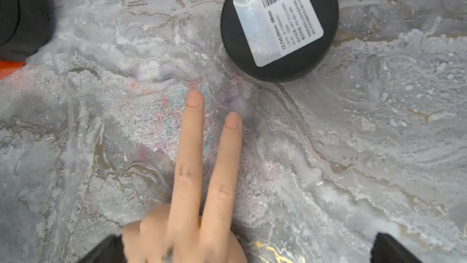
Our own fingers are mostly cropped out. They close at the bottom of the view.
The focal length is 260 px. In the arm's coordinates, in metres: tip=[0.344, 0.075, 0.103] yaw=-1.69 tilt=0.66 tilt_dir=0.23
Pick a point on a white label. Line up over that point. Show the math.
White label: pixel (280, 25)
Where the gripper would land: (285, 200)
Gap right in the picture ≈ 0.000 m
Gap up in the picture ≈ 0.114 m
Picture right, in the arm's axes = (cos(yaw), sin(yaw)) = (cos(-1.69), sin(-1.69)) = (-0.119, -0.993)
Picture up, in the arm's axes = (-sin(yaw), cos(yaw)) = (0.993, -0.119)
Move = gap right · picture right + gap up · picture up = 0.000 · (-0.119, -0.993) + 0.114 · (0.993, -0.119) = (0.113, -0.014) m
Goal = tip + move = (0.344, 0.075) + (0.113, -0.014) = (0.457, 0.061) m
Distance to move = √(0.113² + (-0.014)²) = 0.114 m
Lined up before moving (within 0.02 m)? 0.114 ≥ 0.02, so no
